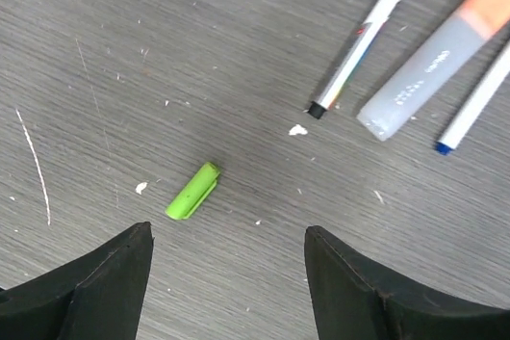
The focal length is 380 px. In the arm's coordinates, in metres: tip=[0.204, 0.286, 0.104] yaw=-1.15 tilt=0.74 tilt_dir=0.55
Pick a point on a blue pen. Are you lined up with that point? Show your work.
Blue pen: pixel (454, 137)
Spot straight below the gripper: (245, 195)
Error right in the picture ≈ 0.120 m
Error up in the picture ≈ 0.038 m
Picture right, in the arm's axes = (cos(yaw), sin(yaw)) = (cos(-1.15), sin(-1.15)) = (0.408, -0.913)
Picture up, in the arm's axes = (-sin(yaw), cos(yaw)) = (0.913, 0.408)
Move = error right * picture right + error up * picture up = 0.120 * (0.408, -0.913) + 0.038 * (0.913, 0.408) = (0.084, -0.094) m
Target = tip + move = (0.204, 0.286) + (0.084, -0.094) = (0.288, 0.192) m
Length of the move = sqrt(0.084^2 + (-0.094)^2) = 0.126 m
Lined up (within 0.02 m)? 0.126 >= 0.02, so no
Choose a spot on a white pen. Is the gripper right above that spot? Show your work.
White pen: pixel (373, 26)
Spot straight below the gripper: (245, 195)
Error right in the picture ≈ 0.071 m
Error up in the picture ≈ 0.098 m
Picture right, in the arm's axes = (cos(yaw), sin(yaw)) = (cos(-1.15), sin(-1.15)) = (0.408, -0.913)
Picture up, in the arm's axes = (-sin(yaw), cos(yaw)) = (0.913, 0.408)
Move = error right * picture right + error up * picture up = 0.071 * (0.408, -0.913) + 0.098 * (0.913, 0.408) = (0.118, -0.025) m
Target = tip + move = (0.204, 0.286) + (0.118, -0.025) = (0.322, 0.261) m
Length of the move = sqrt(0.118^2 + (-0.025)^2) = 0.121 m
Lined up (within 0.02 m)? 0.121 >= 0.02, so no
